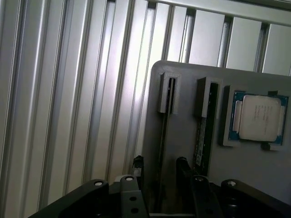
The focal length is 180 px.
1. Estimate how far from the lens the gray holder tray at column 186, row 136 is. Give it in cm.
17.4
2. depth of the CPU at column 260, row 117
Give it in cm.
16.4
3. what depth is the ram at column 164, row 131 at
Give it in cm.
16.4
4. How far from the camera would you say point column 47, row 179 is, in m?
0.175
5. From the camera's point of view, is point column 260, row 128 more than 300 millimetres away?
No
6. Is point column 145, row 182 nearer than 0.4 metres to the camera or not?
Yes
